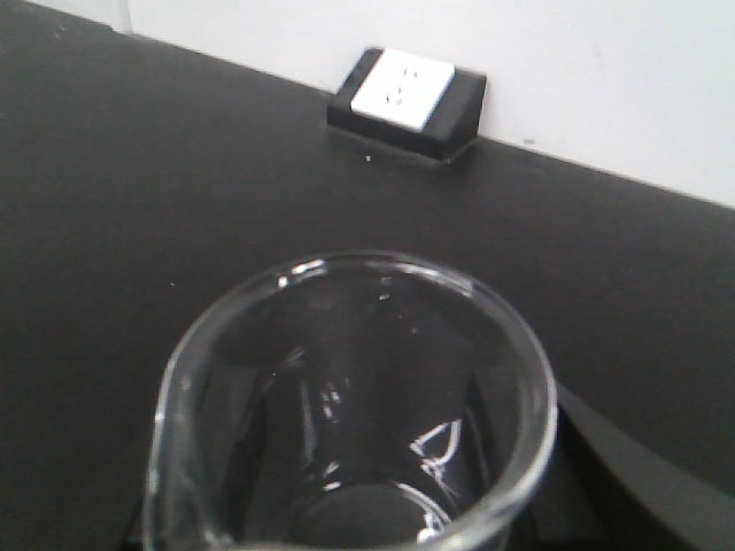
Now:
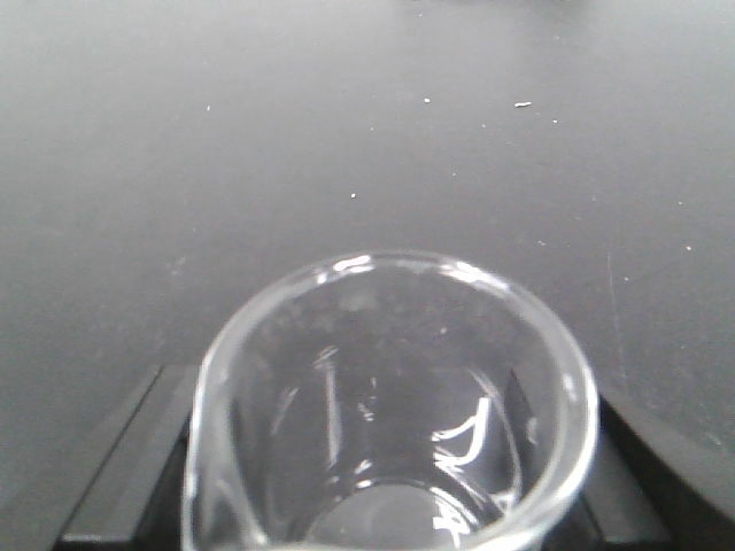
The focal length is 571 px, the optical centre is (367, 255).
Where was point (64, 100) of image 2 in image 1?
[57, 244]
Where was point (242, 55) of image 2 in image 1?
[193, 204]
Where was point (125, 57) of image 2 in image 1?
[102, 200]
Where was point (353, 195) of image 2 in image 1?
hidden
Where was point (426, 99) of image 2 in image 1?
hidden
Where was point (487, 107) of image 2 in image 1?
hidden
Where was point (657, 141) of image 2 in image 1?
hidden
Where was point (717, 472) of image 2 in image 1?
on the gripper
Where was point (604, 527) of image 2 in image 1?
on the gripper
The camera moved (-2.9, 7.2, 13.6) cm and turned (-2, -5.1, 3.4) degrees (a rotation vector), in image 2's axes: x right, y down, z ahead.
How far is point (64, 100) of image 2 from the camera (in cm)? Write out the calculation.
Same point in image 1: (57, 244)
Lens distortion: small
Without the rotation = (57, 244) rotated by (2, 5.1, -3.4) degrees = (119, 241)
Parallax in y = 241 − 100 = 141 px
Pixels from centre = 241 − 255 = -14 px
Depth = (focal length × move down − pixels from centre × move ahead) ÷ parallax = (571 × 7.2 − (-14) × 13.6) ÷ 141 = (4111.2 − (-190.4)) ÷ 141 = 4301.6 ÷ 141 = 30.5 cm
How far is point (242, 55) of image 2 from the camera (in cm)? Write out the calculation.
Same point in image 1: (193, 204)
Lens distortion: small
Without the rotation = (193, 204) rotated by (2, 5.1, -3.4) degrees = (243, 194)
Parallax in y = 194 − 55 = 139 px
Pixels from centre = 194 − 255 = -61 px
Depth = (focal length × move down − pixels from centre × move ahead) ÷ parallax = (571 × 7.2 − (-61) × 13.6) ÷ 139 = (4111.2 − (-829.6)) ÷ 139 = 4940.8 ÷ 139 = 35.5 cm
